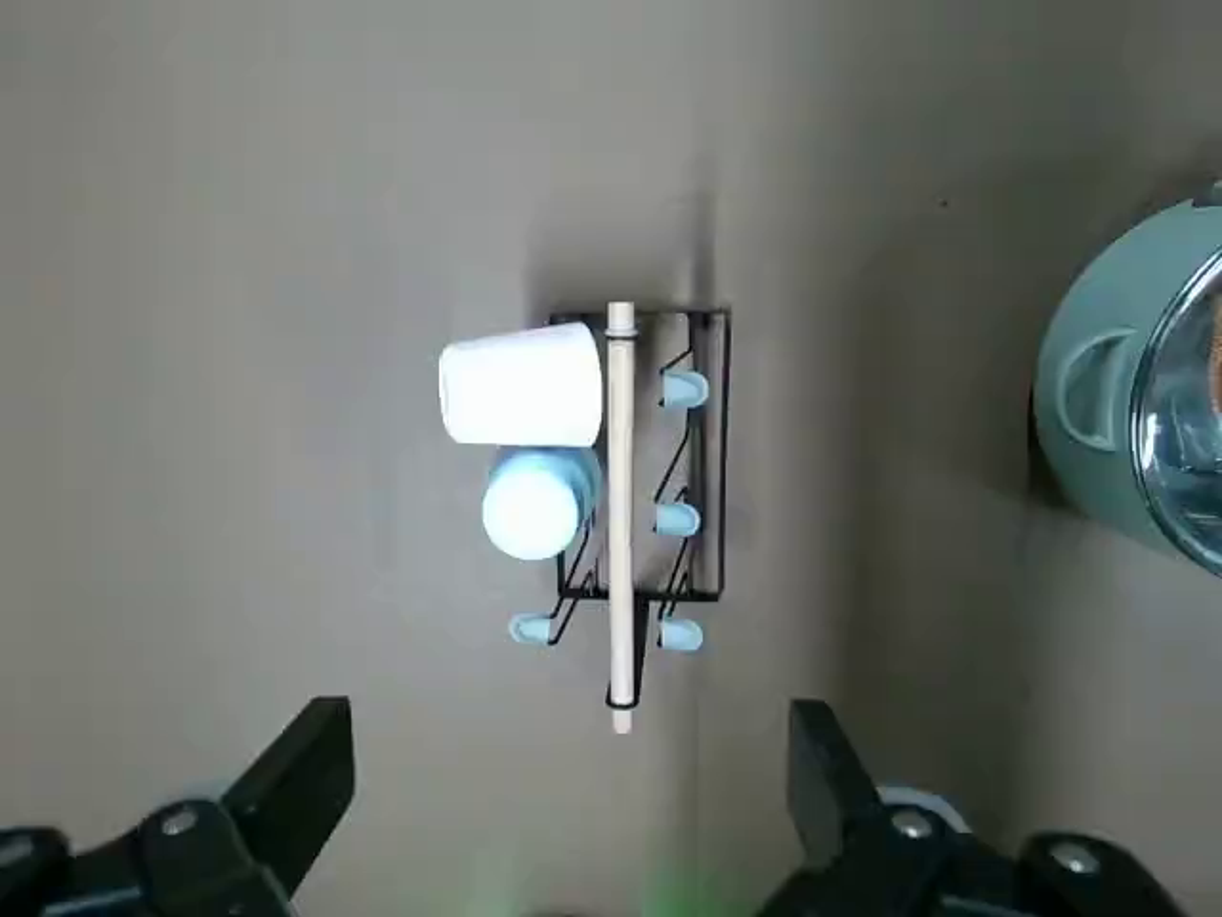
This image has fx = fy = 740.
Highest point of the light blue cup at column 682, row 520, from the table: 6 inches.
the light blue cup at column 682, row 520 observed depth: 17 inches.
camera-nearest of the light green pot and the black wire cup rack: The light green pot.
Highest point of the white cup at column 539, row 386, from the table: 6 inches.
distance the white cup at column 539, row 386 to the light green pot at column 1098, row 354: 13 inches.
